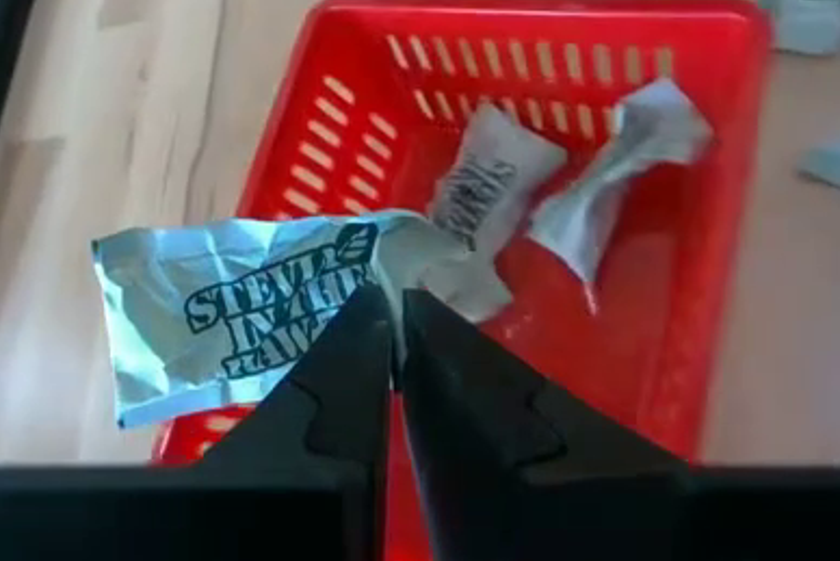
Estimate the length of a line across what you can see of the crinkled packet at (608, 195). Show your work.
Real span ≈ 5.1 cm
Opposite edges: (565, 262), (678, 90)
Span in pixels = √((678 - 565)² + (262 - 90)²) = 206 px
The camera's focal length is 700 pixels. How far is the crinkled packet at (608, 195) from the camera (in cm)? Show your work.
Distance = focal length × real span / span in pixels = 700 × 5.1 / 206 = 17.3 cm
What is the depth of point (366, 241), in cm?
10.7
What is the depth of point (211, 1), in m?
0.302
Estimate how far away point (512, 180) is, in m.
0.201
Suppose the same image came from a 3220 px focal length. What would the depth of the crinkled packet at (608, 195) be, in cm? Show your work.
Distance = focal length × real span / span in pixels = 3220 × 5.1 / 206 = 79.7 cm
